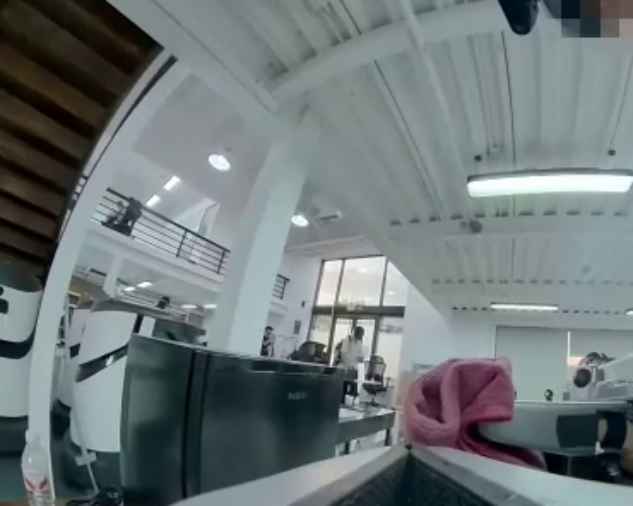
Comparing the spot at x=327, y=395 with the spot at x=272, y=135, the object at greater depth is the spot at x=272, y=135.
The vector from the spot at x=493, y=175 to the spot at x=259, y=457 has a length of 2002 millimetres.
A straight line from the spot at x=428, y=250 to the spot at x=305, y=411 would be 3359 millimetres long.
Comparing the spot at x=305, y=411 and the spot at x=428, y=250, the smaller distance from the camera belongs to the spot at x=305, y=411.
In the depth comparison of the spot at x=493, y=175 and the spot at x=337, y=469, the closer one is the spot at x=337, y=469.
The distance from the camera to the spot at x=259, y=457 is 412 millimetres.
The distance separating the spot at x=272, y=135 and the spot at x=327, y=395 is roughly 1877 millimetres.
